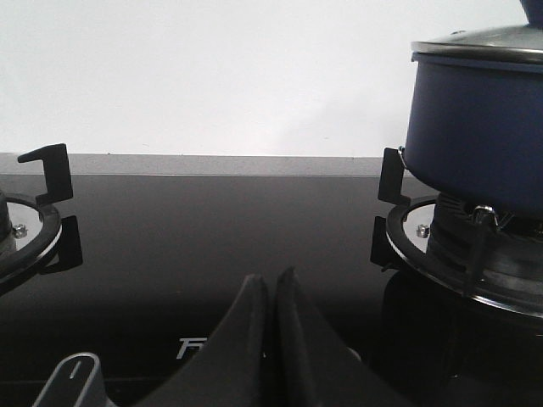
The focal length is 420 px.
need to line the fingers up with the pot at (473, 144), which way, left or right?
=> Right
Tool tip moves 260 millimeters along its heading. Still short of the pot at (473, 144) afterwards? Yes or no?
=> No
